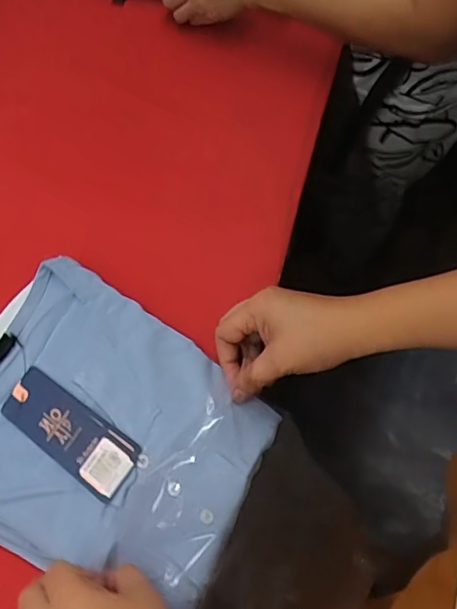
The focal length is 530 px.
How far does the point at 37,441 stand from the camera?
0.446 m

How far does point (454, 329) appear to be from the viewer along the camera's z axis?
1.355 feet

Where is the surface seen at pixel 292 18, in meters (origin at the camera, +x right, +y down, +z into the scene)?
(0.076, -0.340, 0.611)

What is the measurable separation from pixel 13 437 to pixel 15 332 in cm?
8.8

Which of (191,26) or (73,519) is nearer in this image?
(73,519)

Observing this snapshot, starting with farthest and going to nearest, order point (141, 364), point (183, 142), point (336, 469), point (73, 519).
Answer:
1. point (336, 469)
2. point (183, 142)
3. point (141, 364)
4. point (73, 519)

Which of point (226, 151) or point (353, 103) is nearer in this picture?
point (226, 151)

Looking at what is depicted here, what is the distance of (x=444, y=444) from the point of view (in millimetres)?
993

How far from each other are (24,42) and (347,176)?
566 mm

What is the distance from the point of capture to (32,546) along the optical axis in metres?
0.434

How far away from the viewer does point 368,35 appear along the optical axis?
60.4 cm

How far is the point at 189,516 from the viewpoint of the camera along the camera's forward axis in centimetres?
42.8

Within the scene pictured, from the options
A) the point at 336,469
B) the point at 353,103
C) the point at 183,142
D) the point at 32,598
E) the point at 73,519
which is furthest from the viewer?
the point at 336,469

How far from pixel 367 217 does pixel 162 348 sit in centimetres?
70.9

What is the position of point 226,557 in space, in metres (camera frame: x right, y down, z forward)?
(-0.002, 0.199, 0.441)

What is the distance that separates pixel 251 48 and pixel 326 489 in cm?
50.6

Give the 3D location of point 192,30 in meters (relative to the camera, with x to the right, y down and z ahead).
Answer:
(-0.045, -0.348, 0.650)

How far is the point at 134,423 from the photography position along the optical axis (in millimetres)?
447

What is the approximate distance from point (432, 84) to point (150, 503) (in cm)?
61.0

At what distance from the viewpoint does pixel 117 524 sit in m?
0.429

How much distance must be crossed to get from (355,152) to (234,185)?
0.312 m

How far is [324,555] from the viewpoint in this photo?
0.557 meters

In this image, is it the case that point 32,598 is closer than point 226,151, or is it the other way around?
point 32,598
